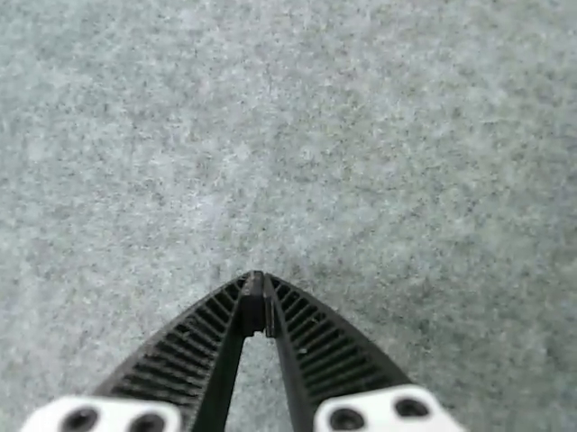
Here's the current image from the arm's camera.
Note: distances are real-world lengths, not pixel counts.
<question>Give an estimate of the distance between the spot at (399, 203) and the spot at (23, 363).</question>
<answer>In the real scene, the spot at (399, 203) and the spot at (23, 363) are separated by 14.5 centimeters, point to point.</answer>
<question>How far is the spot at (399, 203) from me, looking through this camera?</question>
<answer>The distance from the camera to the spot at (399, 203) is 13.3 centimeters.</answer>
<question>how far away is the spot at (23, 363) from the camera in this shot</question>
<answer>From the lens, the spot at (23, 363) is about 15.0 centimeters away.</answer>
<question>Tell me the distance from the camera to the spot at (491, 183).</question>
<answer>In camera coordinates, the spot at (491, 183) has a depth of 13.0 centimeters.</answer>
